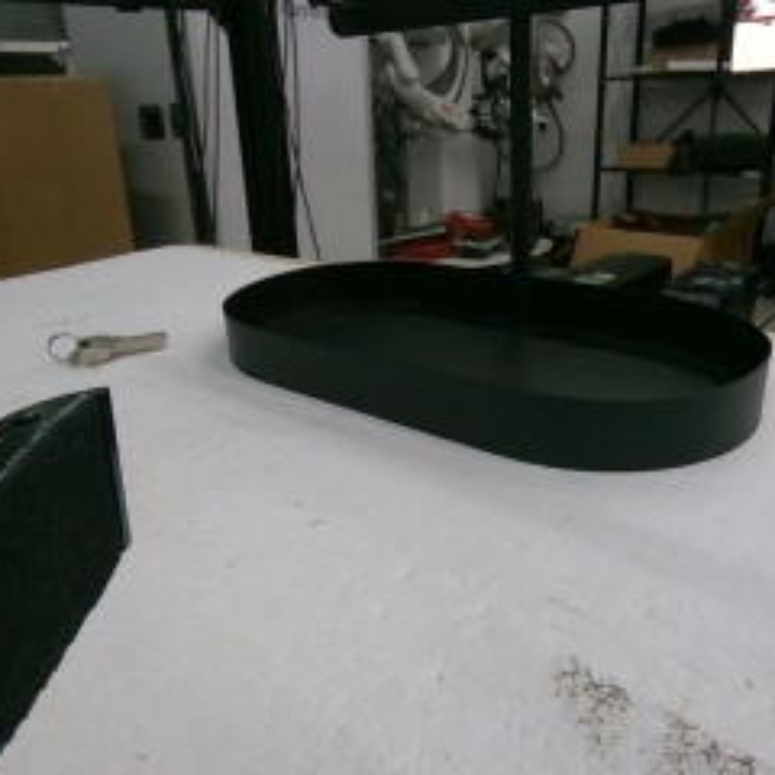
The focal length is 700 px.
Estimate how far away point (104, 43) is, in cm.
223.3
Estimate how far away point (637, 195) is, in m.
3.18
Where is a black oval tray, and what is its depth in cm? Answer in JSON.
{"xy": [569, 376], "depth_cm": 35.3}
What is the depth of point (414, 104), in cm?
282.1
